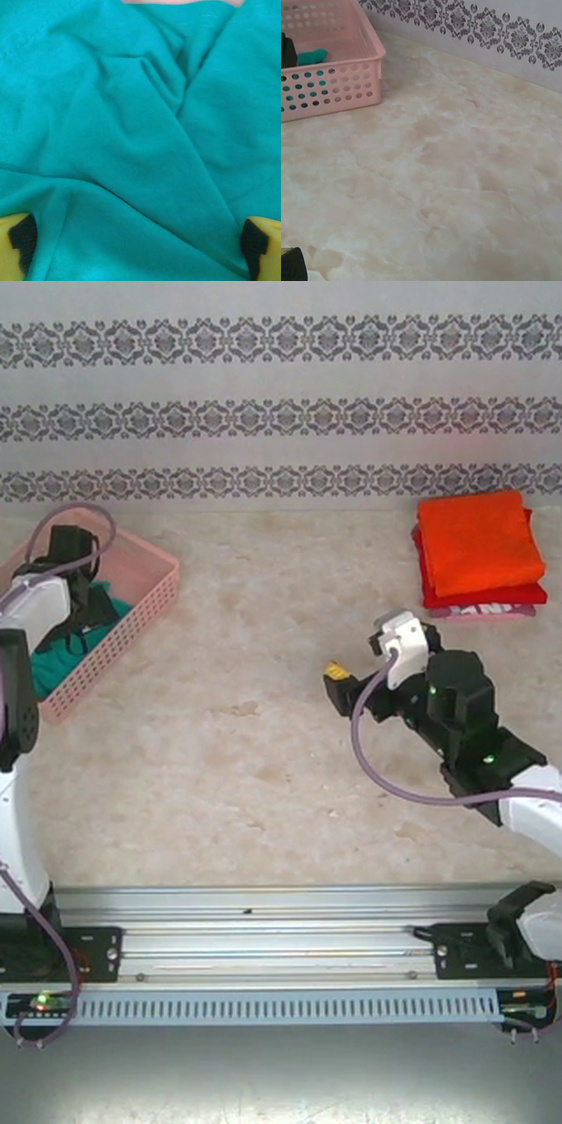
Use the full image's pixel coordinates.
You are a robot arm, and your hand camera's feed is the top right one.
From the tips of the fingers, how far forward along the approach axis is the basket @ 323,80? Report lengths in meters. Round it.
0.35
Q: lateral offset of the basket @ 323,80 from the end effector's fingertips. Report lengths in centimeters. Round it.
left by 18
